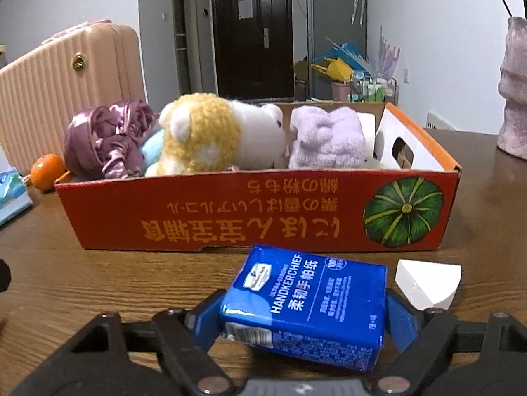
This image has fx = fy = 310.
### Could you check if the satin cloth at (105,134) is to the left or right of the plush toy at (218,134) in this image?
Left.

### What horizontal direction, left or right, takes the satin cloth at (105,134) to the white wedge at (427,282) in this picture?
Right.

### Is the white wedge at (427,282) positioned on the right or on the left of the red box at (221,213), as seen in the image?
Right.

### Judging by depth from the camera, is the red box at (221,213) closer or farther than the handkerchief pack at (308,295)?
Farther.

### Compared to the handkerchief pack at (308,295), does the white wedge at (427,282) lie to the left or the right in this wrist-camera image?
Right.

